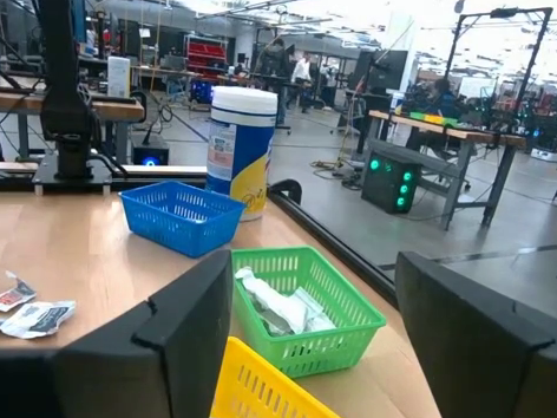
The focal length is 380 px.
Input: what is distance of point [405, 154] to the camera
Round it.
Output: 122 in
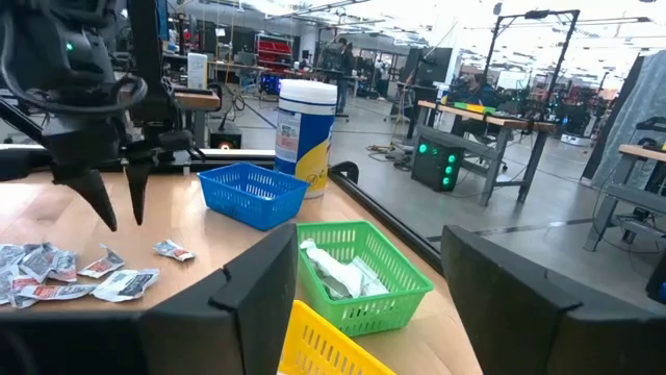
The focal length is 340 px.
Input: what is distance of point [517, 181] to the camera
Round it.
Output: 124 in
